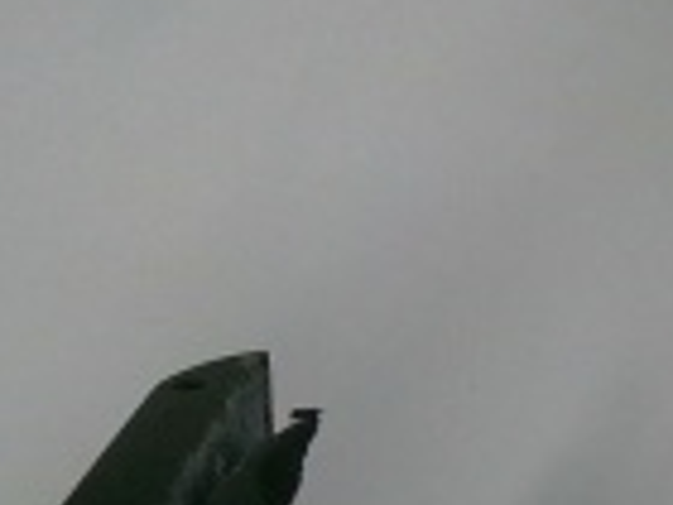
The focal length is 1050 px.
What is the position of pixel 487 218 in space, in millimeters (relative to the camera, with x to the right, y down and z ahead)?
(32, -7, 217)

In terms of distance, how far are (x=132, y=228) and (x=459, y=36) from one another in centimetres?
9.0

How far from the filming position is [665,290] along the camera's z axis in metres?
0.204

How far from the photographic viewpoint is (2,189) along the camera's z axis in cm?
22.9

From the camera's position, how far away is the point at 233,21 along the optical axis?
0.257m

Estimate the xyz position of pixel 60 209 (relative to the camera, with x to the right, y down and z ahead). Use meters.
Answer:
(-0.056, -0.008, 0.225)

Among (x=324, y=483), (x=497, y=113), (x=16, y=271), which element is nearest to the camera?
(x=324, y=483)

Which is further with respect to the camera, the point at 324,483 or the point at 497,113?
the point at 497,113

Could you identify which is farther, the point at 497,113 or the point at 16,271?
the point at 497,113

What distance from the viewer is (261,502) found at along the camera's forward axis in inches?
3.61

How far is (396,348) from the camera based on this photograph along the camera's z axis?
19.9cm

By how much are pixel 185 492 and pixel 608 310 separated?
0.460 feet

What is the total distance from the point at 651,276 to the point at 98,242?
11.2cm

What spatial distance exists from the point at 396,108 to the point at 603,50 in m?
0.052

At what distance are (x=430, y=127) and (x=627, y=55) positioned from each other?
5.2 cm

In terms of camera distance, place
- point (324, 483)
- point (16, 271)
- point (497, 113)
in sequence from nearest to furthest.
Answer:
point (324, 483)
point (16, 271)
point (497, 113)

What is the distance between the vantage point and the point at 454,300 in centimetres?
20.5

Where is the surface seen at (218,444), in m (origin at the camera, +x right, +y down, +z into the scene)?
(-0.009, 0.016, 0.086)

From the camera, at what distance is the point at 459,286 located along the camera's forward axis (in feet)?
0.679

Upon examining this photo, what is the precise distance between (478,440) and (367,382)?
0.024m

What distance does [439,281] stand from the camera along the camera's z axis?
208 millimetres

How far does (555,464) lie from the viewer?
0.182 metres
